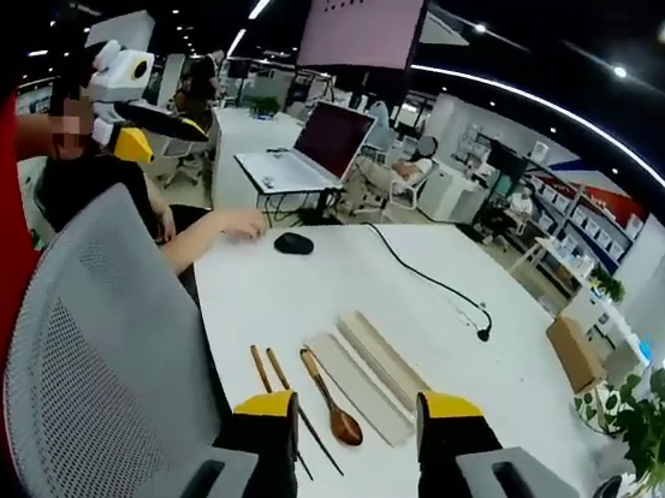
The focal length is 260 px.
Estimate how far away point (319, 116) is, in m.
0.806
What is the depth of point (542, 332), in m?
0.750
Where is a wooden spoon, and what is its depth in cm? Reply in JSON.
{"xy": [345, 427], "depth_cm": 32.5}
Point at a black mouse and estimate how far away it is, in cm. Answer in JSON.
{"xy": [289, 243], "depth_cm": 60.7}
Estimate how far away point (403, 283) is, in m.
0.678
